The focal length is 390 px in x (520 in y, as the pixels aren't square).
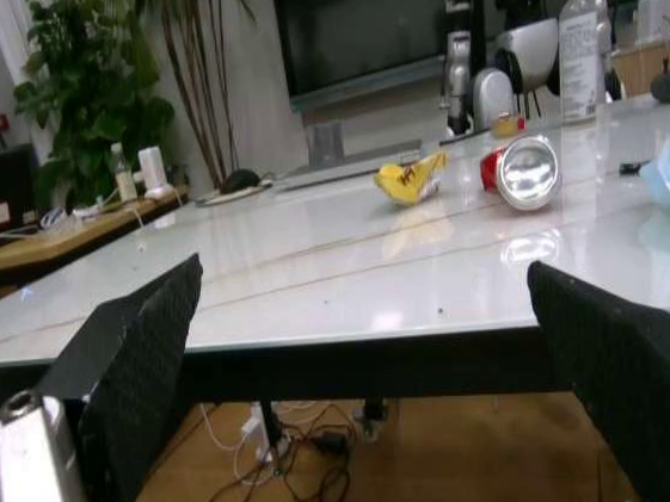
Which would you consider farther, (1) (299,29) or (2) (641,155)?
(1) (299,29)

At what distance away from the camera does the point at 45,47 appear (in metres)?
2.389

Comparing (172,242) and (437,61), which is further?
(437,61)

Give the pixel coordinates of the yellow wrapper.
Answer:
(411, 177)

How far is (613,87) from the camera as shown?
1.017 metres

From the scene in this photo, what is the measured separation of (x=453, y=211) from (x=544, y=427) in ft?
3.723

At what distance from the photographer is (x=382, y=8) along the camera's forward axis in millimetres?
2303

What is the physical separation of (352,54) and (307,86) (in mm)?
328

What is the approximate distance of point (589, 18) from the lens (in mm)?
670

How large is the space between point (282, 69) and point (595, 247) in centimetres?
256.9

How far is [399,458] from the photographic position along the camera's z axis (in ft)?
4.321

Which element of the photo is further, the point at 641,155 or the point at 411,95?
the point at 411,95

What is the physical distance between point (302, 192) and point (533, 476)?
0.974 m

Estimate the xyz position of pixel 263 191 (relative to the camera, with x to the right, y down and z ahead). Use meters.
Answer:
(-0.169, -0.104, 0.907)

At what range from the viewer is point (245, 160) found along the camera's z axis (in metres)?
2.851

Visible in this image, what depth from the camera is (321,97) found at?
2.495m

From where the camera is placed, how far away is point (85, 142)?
2.436 meters

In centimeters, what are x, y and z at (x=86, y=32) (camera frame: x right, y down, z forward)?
(-163.4, -107.6, 249.8)
